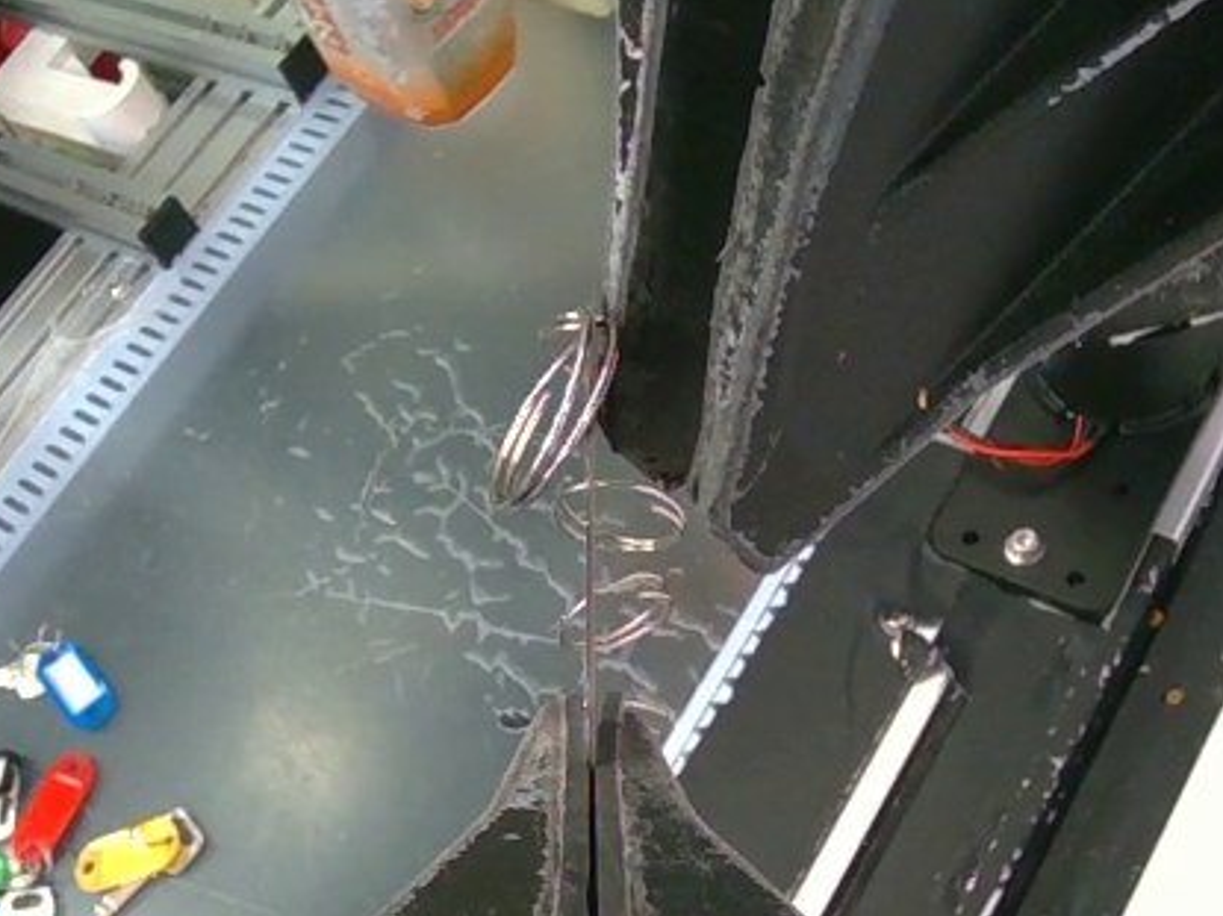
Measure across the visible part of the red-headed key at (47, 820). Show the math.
Real span ≈ 5.0 cm
Edge pixels: (22, 867), (83, 756)
Span in the image = √((83 − 22)² + (867 − 756)²) = 127 px
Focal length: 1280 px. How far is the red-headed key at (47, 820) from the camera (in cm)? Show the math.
Depth = focal length × real span / span in the image = 1280 × 5.0 / 127 = 50.4 cm
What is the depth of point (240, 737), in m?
0.52
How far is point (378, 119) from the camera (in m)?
0.67
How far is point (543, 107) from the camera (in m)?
0.64
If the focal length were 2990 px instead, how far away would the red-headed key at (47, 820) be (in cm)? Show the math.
Depth = focal length × real span / span in the image = 2990 × 5.0 / 127 = 117.7 cm
